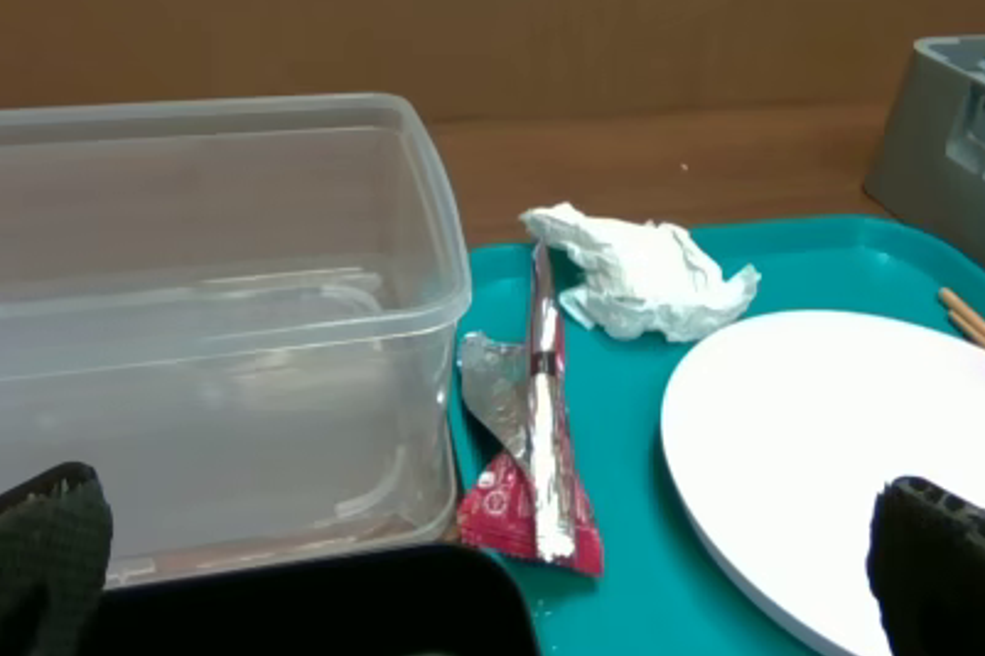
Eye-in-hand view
Query: Taking leftward in the camera view as positive, is the sideways position of the tissue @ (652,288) minus that of the gripper positive or negative?
Result: negative
Query: Suppose the tissue was the goal and the gripper had been traveling to the right as the camera sees it. Has it overshot or stopped short?
Result: stopped short
